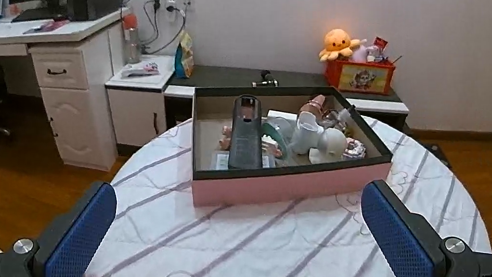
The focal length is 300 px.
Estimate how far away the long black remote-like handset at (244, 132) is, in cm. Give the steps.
Physical size ≈ 4.2 cm
Opposite edges: (231, 132), (261, 132)
Size in pixels = 261 - 231 = 30 px
Distance from the camera = focal length × physical size / size in pixels = 300 × 4.2 / 30 = 42.0 cm
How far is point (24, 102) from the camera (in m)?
1.879
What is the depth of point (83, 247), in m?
0.076
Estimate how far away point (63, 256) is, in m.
0.064
